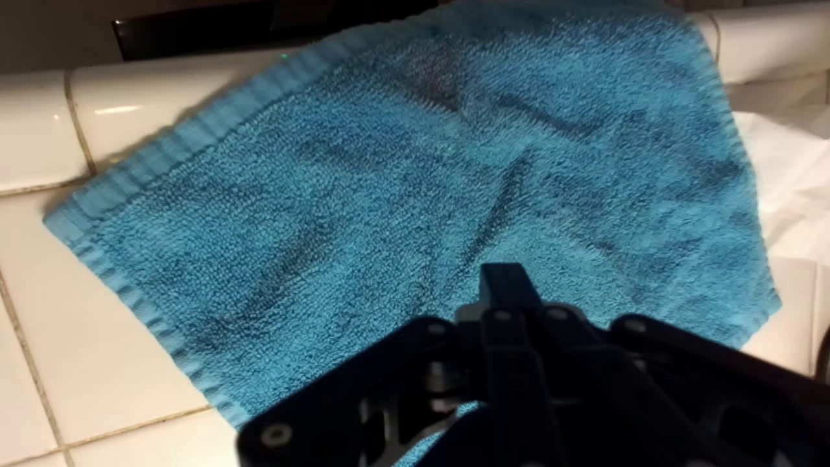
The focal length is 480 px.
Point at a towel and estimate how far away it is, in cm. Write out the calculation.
Position in the image: (482, 131)
Endpoints: (78, 257), (744, 150)
Span in pixels = √((744 - 78)² + (257 - 150)²) = 675 px
True span ≈ 33.5 cm
Depth = focal length × true span / span in pixels = 480 × 33.5 / 675 = 23.8 cm
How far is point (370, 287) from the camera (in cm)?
22.3
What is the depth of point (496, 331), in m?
0.12
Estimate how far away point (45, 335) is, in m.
0.19
